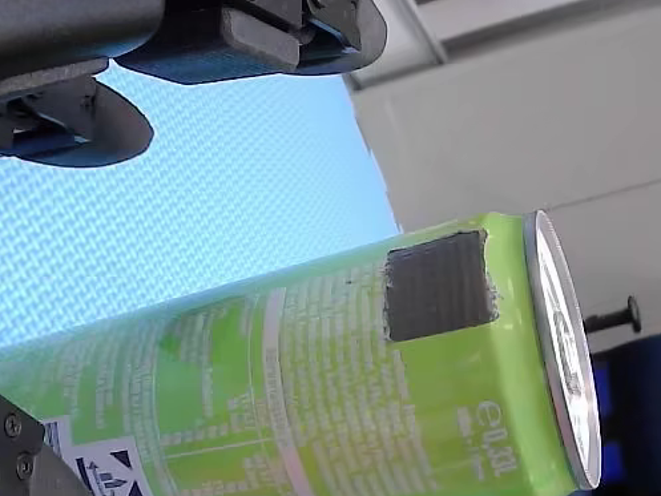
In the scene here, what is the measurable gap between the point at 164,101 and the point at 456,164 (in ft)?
7.283

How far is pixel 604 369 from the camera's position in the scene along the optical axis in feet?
7.929

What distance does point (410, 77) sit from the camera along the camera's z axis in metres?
2.485

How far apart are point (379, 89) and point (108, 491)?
241.5 centimetres

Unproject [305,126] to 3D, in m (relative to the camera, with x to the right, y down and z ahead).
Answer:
(-0.014, -0.067, 0.490)

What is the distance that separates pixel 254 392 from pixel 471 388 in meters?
0.038

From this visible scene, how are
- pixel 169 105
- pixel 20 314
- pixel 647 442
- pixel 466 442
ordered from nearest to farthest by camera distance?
pixel 466 442 → pixel 20 314 → pixel 169 105 → pixel 647 442

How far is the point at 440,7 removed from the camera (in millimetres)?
2593

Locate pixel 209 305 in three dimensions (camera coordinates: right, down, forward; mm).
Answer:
(-23, 11, 169)

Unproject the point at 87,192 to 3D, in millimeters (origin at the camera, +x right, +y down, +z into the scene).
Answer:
(-78, -19, 279)

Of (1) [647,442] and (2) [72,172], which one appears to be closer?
(2) [72,172]

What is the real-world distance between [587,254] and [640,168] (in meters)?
0.309

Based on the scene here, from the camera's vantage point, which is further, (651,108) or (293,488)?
(651,108)

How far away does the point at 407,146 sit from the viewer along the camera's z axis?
254.2cm

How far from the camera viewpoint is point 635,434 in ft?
7.400

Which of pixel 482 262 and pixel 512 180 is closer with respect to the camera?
pixel 482 262

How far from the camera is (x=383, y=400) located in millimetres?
144

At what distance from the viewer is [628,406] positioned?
7.503 feet

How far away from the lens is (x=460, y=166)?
251.1cm

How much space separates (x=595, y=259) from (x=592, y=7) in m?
0.762

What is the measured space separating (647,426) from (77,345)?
229.0cm

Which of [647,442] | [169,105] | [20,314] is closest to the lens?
[20,314]

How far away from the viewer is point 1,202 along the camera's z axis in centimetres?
23.8
